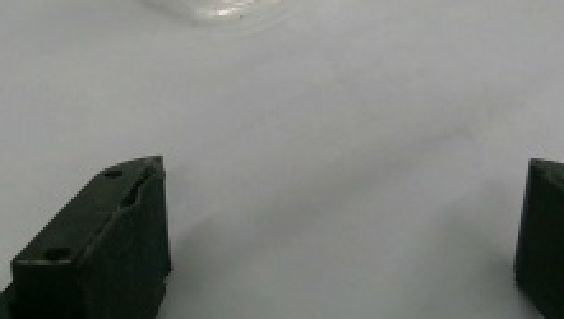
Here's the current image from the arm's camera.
**Can you tell how far the spot at <167, 302> is from the camera? Use centimetres. No need to be exact.**
11

**depth of the spot at <139, 121>
Use centimetres. No need to be exact.**
13

**Is it the spot at <26, 67> or the spot at <401, 269> that's farther from the camera?**
spot at <26, 67>

**From the camera, how far is the spot at <445, 259>? Use centimetres. No need to be exact.**
11

**What's the range from the camera to the spot at <320, 172>? Use centimetres. No need to be exact.**
12

**What is the depth value of the spot at <213, 90>? Use centimetres. No need to be exact.**
13

